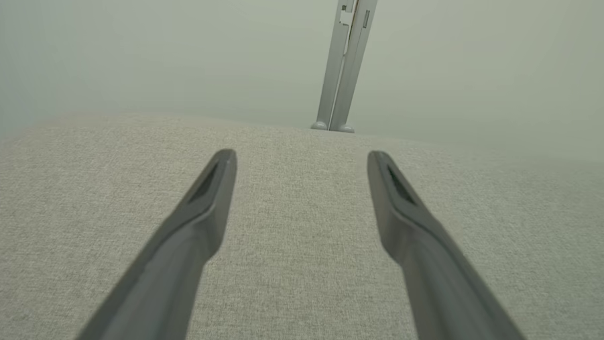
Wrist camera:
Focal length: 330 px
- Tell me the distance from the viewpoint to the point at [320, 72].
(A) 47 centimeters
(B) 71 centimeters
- B
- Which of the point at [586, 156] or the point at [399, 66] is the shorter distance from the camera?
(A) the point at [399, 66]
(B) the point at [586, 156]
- A
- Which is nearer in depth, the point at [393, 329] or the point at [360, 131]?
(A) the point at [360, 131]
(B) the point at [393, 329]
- B
